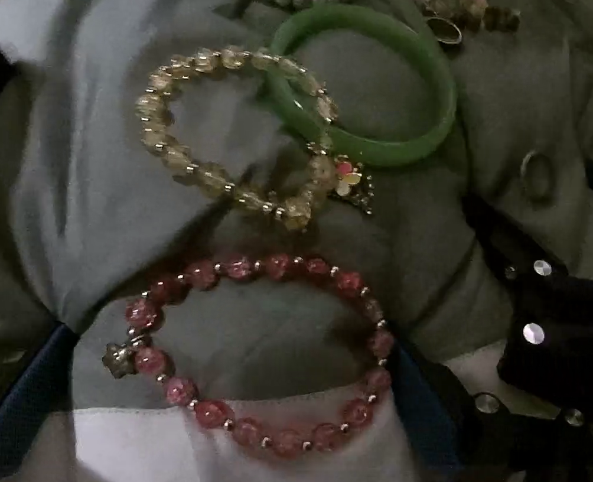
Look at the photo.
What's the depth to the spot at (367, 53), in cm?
13.0 cm

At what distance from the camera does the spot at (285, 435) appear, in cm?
8.1 cm

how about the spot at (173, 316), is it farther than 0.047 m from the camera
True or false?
True

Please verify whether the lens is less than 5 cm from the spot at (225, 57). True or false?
False

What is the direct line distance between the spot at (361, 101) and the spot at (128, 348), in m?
0.108 m

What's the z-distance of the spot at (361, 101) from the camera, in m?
0.121 m

